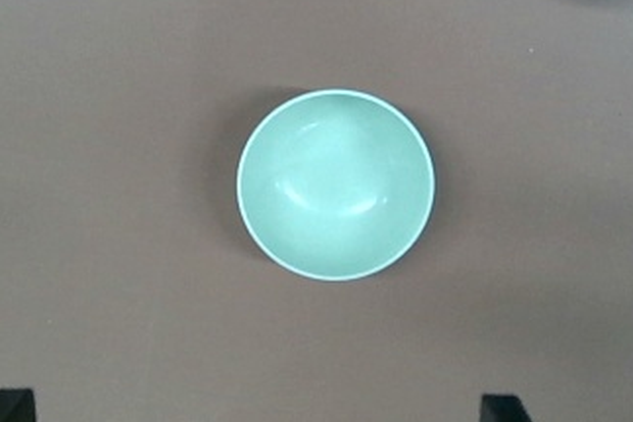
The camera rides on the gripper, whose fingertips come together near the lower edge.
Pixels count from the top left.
How far to the left or right of where the gripper is pointing is the green bowl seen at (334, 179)?
right by 29 mm

How much does the wrist need to advance for the fingertips to be even with the green bowl?
~410 mm

